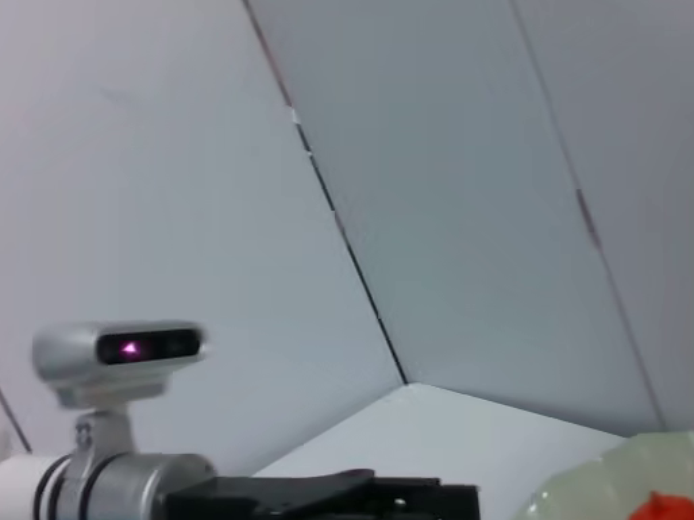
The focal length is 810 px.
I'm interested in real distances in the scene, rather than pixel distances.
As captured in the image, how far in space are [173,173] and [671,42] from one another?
56.5 centimetres

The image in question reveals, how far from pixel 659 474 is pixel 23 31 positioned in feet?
2.336

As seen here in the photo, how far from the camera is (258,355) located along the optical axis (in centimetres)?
94.3

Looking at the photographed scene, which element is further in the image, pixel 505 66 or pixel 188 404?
pixel 188 404

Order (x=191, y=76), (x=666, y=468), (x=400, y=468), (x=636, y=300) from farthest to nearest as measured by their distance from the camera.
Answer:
(x=191, y=76) → (x=400, y=468) → (x=636, y=300) → (x=666, y=468)

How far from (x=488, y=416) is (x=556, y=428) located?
0.310ft

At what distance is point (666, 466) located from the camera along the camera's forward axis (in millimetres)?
530

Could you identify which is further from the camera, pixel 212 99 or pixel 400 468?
pixel 212 99

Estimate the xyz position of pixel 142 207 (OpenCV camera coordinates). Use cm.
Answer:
(-21.8, -5.6, 88.8)

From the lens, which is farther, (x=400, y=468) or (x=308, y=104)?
(x=308, y=104)

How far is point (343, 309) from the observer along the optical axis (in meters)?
0.984

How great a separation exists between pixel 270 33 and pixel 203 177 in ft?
0.585

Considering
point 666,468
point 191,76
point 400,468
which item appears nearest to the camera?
point 666,468

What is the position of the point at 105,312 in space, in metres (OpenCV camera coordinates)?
(-0.252, 0.055, 0.877)

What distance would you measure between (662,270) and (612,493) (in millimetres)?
160

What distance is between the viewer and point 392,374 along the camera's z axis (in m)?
1.010

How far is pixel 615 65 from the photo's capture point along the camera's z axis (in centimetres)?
53.3

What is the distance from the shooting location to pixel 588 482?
53.0 cm

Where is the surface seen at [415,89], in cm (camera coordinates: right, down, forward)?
(6.2, -15.4, 73.5)

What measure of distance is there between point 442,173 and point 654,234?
235 millimetres

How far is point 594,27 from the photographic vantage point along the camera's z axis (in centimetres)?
53.4

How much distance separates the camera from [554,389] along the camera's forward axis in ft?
2.451

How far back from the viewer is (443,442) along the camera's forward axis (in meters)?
0.799
